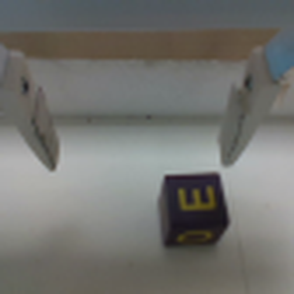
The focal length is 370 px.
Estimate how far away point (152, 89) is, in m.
0.268
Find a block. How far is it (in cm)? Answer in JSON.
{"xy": [194, 208], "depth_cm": 21.7}
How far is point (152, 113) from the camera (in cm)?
29.0
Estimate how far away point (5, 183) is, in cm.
25.4
